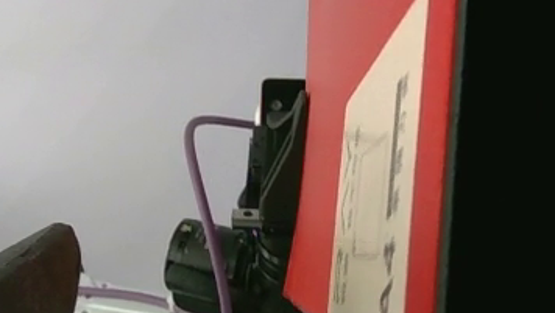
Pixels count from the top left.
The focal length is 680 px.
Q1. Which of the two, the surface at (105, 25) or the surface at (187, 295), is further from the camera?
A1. surface at (105, 25)

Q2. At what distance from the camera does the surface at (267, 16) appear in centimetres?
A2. 84.8

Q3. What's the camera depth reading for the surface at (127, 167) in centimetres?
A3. 88.7

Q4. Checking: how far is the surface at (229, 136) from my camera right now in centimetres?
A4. 87.7

